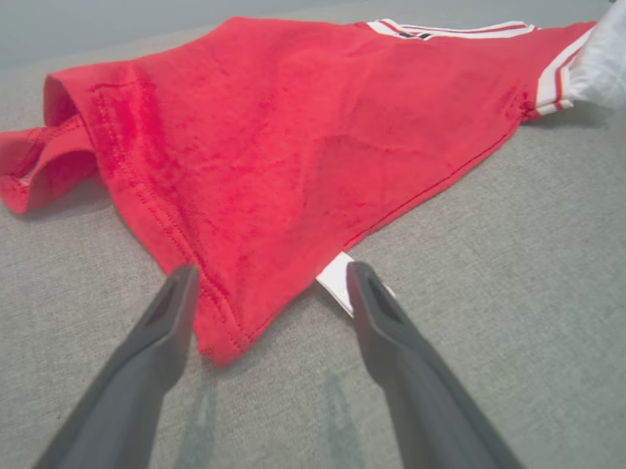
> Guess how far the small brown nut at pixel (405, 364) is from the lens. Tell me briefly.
I can't see the small brown nut here.
> Can you see the hem?
Yes.
> Determine whether the surface at (4, 412) is positioned at a distance of less than 8.7 inches from the camera.
Yes.
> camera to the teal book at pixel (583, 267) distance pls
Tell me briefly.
I can't spot any teal book.
